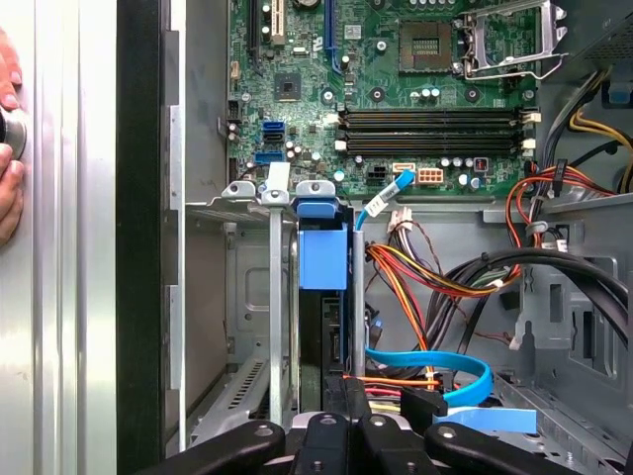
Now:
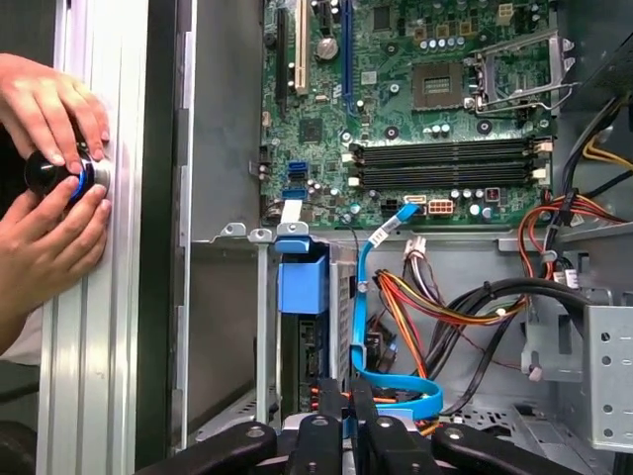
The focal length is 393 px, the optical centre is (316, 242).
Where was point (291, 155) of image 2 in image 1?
[264, 114]
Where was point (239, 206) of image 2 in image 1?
[209, 169]
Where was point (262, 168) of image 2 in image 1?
[232, 127]
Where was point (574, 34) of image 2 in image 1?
[566, 3]
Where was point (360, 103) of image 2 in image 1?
[346, 59]
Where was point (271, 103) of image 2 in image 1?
[240, 52]
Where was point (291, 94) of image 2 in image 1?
[264, 43]
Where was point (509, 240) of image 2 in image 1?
[493, 212]
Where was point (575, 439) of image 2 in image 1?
[559, 403]
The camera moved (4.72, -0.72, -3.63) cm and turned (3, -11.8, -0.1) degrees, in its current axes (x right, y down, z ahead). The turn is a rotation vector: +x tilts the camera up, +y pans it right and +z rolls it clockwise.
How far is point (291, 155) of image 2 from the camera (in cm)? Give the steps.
In image 1: (264, 114)
Lens distortion: small
With the camera's turn undone = (264, 114) rotated by (-3, 11.8, 0.1) degrees = (346, 137)
Disparity in x = 346 - 291 = 55 px
Pixels from centre = 346 - 316 = 30 px
Depth = (focal length * move right - pixels from centre * move ahead) / disparity = (393 * 4.72 - 30 * (-3.63)) / 55 = (1854.96 - (-108.9)) / 55 = 1963.86 / 55 = 35.7 cm
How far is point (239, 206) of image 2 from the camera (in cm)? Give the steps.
In image 1: (209, 169)
Lens distortion: small
With the camera's turn undone = (209, 169) rotated by (-3, 11.8, 0.1) degrees = (293, 192)
Disparity in x = 293 - 239 = 54 px
Pixels from centre = 293 - 316 = -23 px
Depth = (focal length * move right - pixels from centre * move ahead) / disparity = (393 * 4.72 - (-23) * (-3.63)) / 54 = (1854.96 - 83.49) / 54 = 1771.47 / 54 = 32.8 cm
